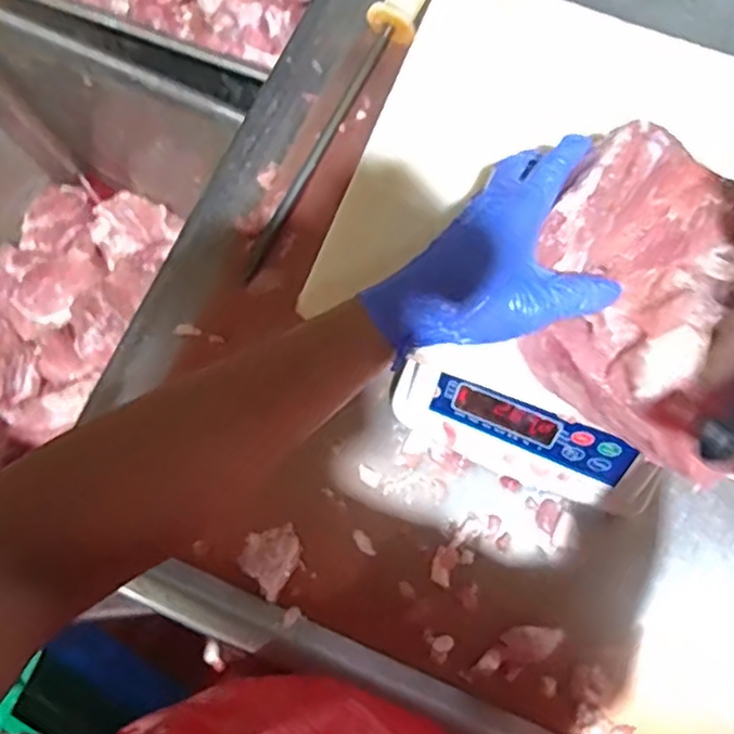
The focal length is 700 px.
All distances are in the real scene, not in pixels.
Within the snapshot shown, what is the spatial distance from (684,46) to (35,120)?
110.9 cm

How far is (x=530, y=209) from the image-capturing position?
0.391 m

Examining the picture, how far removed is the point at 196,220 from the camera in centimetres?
68.6

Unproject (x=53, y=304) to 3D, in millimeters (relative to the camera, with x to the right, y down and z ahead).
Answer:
(-546, -108, 1266)

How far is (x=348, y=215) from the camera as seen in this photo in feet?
1.634

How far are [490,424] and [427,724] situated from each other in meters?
0.229

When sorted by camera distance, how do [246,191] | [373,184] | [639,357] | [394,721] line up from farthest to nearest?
[246,191]
[373,184]
[394,721]
[639,357]

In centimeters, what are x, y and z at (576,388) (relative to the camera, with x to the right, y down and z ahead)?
(12.9, 1.4, 42.4)

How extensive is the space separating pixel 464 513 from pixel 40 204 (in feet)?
3.570

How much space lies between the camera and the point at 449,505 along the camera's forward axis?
24.40 inches

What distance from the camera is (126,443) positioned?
35.8 centimetres

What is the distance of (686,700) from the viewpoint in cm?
56.7

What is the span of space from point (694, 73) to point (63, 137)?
114.6cm

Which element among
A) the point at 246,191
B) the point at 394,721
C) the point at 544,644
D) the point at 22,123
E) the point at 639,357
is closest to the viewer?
the point at 639,357

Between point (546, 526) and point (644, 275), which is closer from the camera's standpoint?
point (644, 275)

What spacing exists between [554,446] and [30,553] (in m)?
0.378

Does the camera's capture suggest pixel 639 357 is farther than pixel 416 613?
No

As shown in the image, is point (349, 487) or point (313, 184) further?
point (313, 184)

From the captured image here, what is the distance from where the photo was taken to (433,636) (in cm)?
59.1

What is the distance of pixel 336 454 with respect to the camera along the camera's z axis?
2.083ft

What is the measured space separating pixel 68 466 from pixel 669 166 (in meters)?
0.380

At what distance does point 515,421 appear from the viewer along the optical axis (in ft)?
1.843

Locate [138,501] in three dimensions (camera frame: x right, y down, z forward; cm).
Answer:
(-11.4, 6.8, 35.7)
